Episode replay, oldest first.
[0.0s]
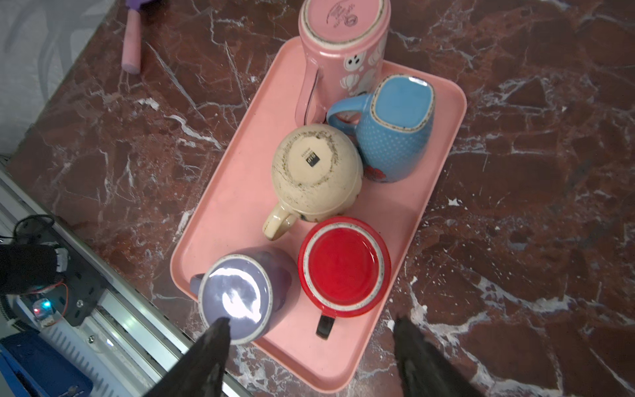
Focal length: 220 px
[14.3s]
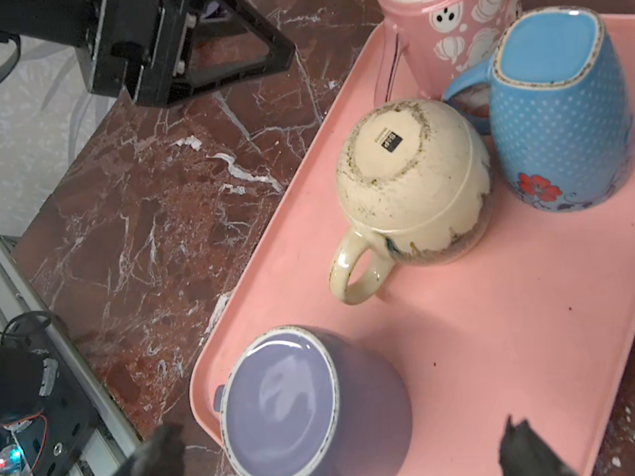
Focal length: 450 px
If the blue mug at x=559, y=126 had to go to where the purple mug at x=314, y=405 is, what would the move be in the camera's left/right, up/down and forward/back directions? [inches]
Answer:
5.0 inches left, 5.1 inches down and 0.4 inches back.
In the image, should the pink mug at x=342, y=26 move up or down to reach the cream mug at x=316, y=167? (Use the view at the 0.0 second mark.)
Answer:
Down.
